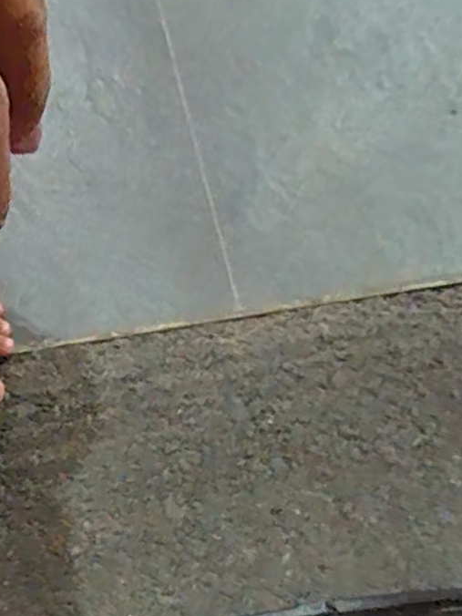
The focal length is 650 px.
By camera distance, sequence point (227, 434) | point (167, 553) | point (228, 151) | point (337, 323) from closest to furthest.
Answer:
1. point (167, 553)
2. point (227, 434)
3. point (337, 323)
4. point (228, 151)

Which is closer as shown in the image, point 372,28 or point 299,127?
point 299,127

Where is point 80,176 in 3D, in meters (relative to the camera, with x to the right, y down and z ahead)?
(-0.144, -0.117, 0.632)

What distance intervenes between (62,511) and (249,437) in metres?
0.16

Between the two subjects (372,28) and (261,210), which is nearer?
(261,210)

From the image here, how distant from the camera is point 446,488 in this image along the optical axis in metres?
0.51

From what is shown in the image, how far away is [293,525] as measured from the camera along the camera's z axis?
0.48m

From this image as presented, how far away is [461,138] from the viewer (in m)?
0.71

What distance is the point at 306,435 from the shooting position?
0.52 m

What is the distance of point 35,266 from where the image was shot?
569 mm

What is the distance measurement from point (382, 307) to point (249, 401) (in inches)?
5.84

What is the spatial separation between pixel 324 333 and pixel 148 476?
19.6 cm

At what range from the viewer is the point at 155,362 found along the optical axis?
21.19 inches

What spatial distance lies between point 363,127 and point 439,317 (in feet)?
0.67

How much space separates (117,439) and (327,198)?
307 mm

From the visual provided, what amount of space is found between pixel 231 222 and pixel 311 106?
154mm

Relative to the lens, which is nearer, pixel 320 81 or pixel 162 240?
pixel 162 240

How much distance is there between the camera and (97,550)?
0.45 meters

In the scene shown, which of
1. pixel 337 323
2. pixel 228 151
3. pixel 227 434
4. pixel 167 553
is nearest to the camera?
pixel 167 553

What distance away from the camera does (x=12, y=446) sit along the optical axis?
479mm

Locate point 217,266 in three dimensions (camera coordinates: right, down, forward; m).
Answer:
(-0.016, -0.031, 0.595)

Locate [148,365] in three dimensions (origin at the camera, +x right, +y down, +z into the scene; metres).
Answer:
(-0.070, 0.050, 0.535)

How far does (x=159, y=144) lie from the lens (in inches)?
25.98
